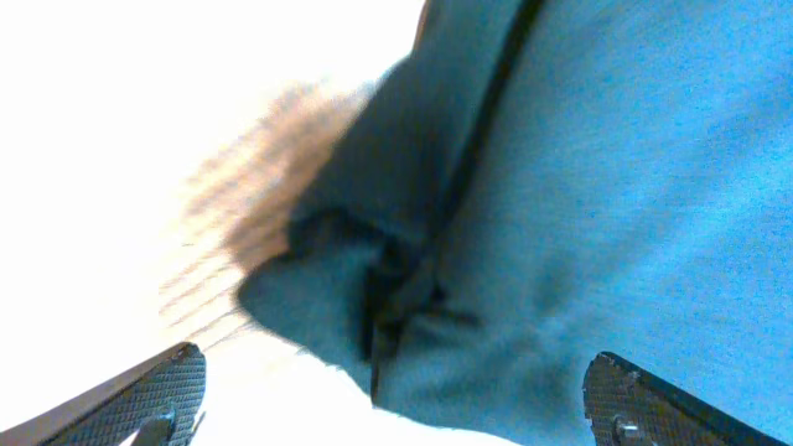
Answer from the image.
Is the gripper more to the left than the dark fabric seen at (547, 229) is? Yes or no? yes
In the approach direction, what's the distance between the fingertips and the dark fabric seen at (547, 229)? 46 mm
